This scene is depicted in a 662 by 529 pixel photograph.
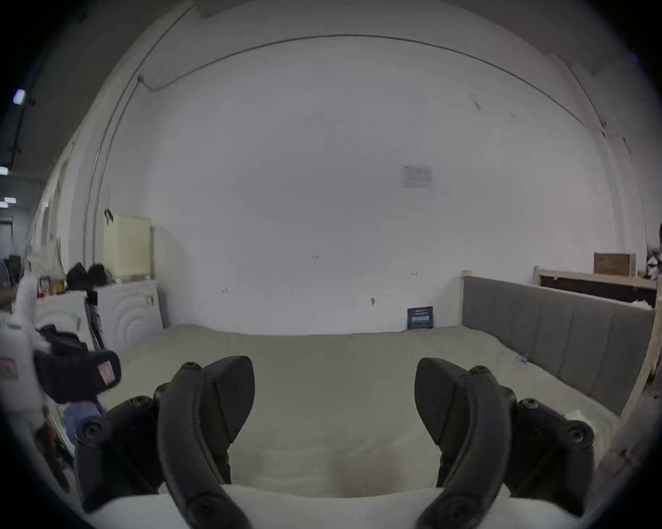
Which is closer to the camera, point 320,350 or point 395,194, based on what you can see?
point 320,350

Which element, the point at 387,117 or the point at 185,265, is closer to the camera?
the point at 387,117

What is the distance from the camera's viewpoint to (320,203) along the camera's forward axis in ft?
4.03

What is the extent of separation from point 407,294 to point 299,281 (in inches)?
26.69

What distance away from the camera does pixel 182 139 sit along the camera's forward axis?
128.8 centimetres

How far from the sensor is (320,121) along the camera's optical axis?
120.8 cm

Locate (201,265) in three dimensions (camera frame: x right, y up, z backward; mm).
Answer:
(-938, -1, -1294)

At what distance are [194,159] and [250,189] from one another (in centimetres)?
66.2

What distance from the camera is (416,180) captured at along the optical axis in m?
1.19

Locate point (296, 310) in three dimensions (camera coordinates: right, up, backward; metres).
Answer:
(-0.218, -0.289, -1.250)

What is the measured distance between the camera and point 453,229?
118.0cm

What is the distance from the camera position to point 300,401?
1.801 feet

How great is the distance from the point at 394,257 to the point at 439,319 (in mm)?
522

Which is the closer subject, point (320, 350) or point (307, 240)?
point (320, 350)

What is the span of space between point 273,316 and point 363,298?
0.58 metres

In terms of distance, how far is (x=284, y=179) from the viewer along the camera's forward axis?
1239 millimetres

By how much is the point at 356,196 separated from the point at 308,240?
400 mm

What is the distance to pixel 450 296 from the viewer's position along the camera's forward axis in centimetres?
118.9

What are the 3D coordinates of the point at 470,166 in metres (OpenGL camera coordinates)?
(1.002, 0.716, -1.150)

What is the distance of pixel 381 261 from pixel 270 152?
1042mm

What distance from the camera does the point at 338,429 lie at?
0.42 metres
